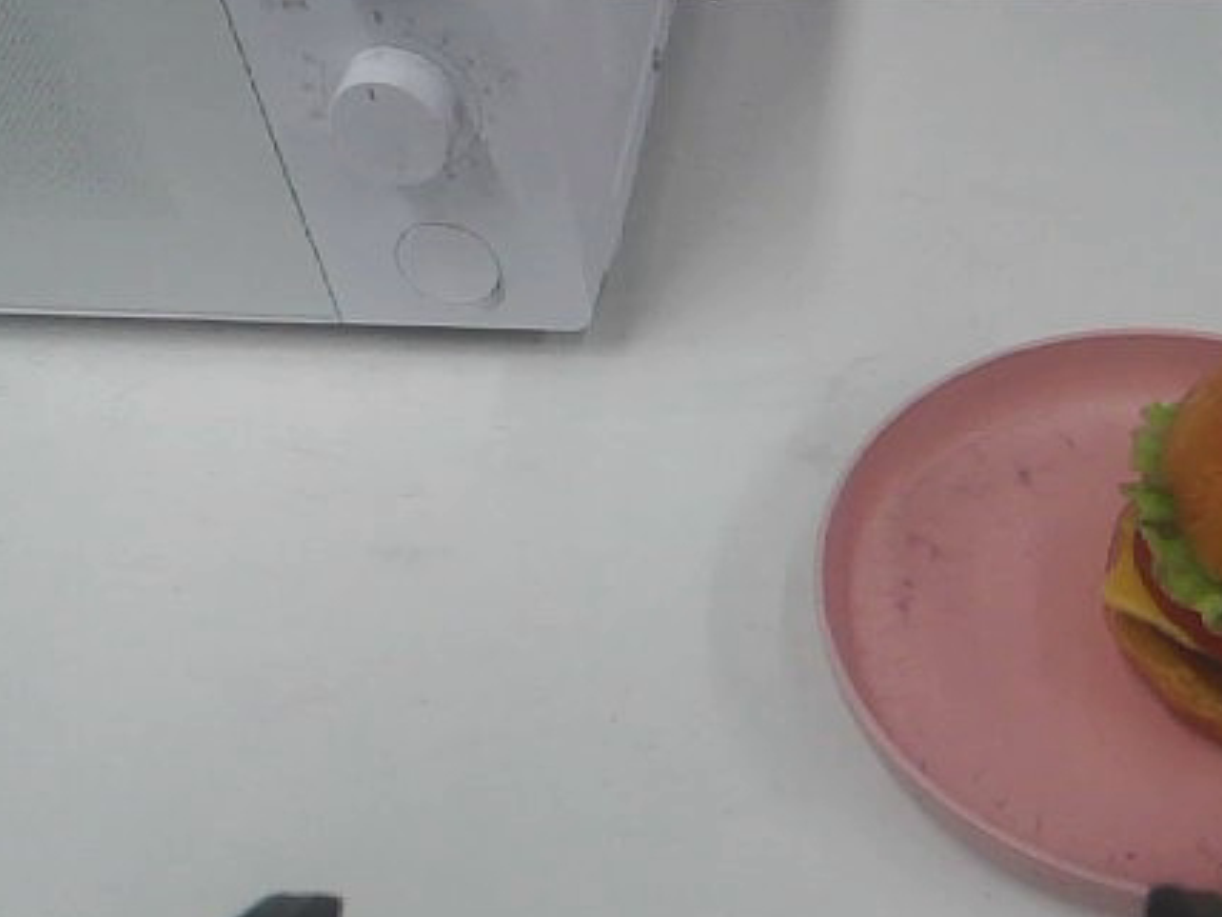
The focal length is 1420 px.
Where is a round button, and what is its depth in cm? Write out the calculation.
Location: (449, 264)
Edges: (398, 264), (498, 264)
Apparent span = 498 − 398 = 100 px
Actual span ≈ 3.5 cm
Depth = focal length × actual span / apparent span = 1420 × 3.5 / 100 = 49.7 cm
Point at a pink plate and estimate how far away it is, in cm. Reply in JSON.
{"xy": [989, 684], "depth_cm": 42.7}
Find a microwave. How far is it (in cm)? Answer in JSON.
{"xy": [198, 155], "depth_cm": 47.1}
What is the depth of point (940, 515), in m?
0.47
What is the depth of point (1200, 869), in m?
0.39
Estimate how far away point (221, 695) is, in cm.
44.6
